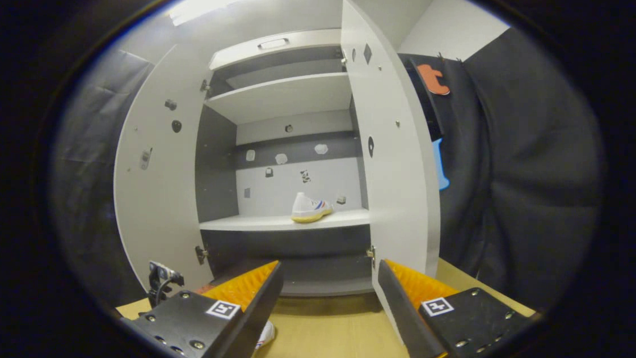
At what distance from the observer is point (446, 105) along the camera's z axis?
714mm

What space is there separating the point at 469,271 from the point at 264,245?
3.761 feet

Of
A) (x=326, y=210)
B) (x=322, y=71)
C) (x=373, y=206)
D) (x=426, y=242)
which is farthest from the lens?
(x=322, y=71)

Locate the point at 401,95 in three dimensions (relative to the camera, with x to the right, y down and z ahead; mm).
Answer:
(88, -104, 162)

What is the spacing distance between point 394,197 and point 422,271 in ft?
0.390

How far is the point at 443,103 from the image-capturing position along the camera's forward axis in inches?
28.29

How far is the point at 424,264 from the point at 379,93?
0.257 metres

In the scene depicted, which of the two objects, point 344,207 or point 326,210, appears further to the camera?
point 344,207

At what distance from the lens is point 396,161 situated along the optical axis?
21.1 centimetres

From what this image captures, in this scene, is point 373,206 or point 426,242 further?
point 373,206

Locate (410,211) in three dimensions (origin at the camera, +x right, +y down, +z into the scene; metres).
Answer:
(0.101, 0.040, 0.177)

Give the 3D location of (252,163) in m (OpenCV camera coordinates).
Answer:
(-0.274, -0.074, 0.718)

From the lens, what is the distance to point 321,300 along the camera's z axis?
0.449m

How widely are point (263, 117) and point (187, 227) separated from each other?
22.04 inches

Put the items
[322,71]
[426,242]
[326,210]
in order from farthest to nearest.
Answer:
[322,71]
[326,210]
[426,242]

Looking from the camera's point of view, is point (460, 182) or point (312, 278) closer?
point (312, 278)

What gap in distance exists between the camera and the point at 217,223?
1.454 ft

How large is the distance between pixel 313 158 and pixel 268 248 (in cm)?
44.7

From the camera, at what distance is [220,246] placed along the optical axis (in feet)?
1.602

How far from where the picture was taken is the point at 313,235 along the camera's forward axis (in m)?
0.659

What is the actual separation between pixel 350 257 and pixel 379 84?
55.7 cm

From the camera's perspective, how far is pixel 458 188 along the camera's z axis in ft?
2.238

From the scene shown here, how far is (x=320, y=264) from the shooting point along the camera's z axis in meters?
0.514
